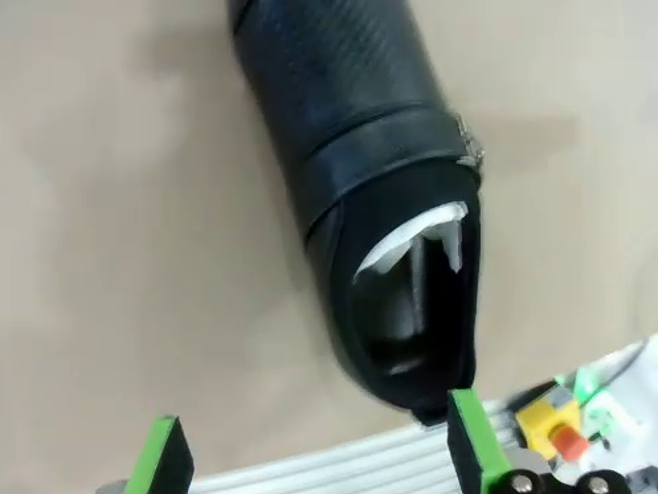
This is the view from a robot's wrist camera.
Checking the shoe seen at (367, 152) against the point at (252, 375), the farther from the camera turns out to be the point at (252, 375).
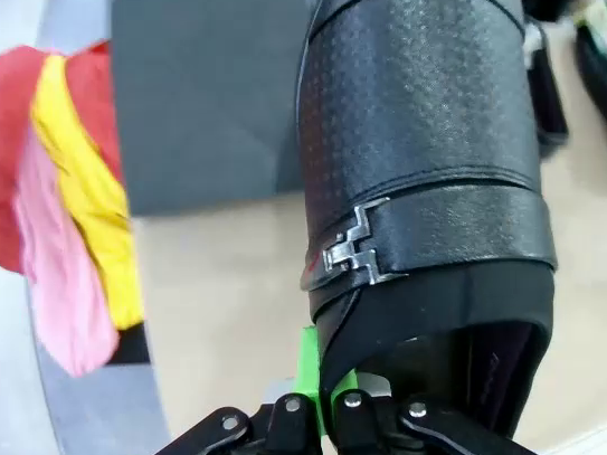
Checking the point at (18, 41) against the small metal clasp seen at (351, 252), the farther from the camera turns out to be the point at (18, 41).
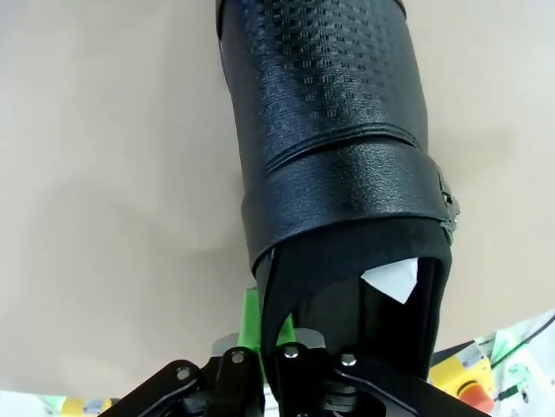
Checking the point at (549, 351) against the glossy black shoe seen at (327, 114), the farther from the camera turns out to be the point at (549, 351).
